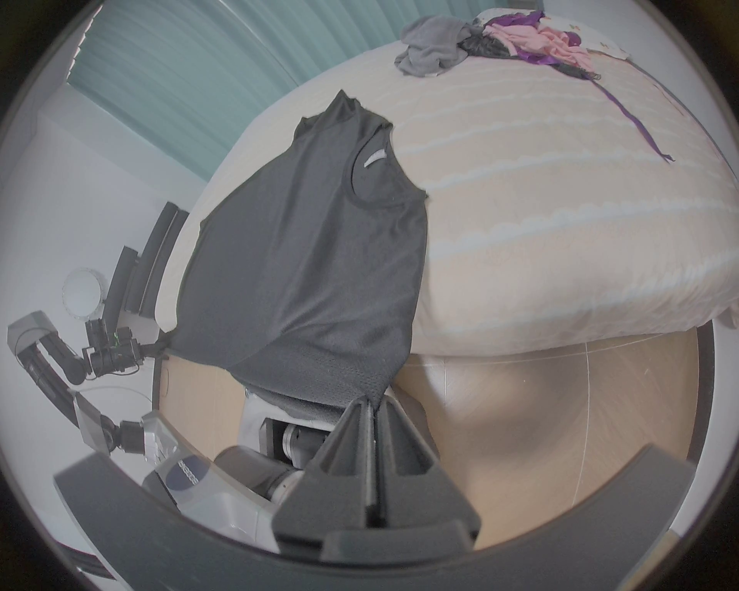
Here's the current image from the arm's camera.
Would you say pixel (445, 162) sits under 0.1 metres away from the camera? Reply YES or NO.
NO
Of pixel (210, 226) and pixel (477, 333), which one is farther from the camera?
pixel (210, 226)
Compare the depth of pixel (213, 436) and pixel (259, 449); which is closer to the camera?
pixel (259, 449)
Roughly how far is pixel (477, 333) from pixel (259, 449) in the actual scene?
0.542 metres
